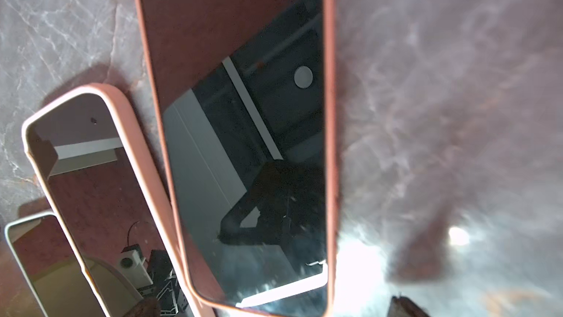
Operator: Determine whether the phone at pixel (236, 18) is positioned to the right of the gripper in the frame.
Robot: no
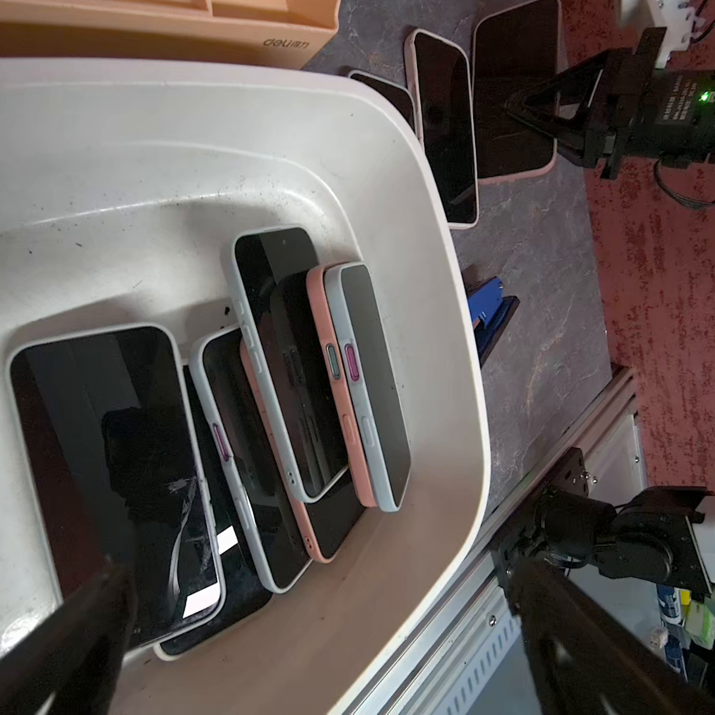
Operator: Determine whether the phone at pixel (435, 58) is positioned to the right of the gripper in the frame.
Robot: yes
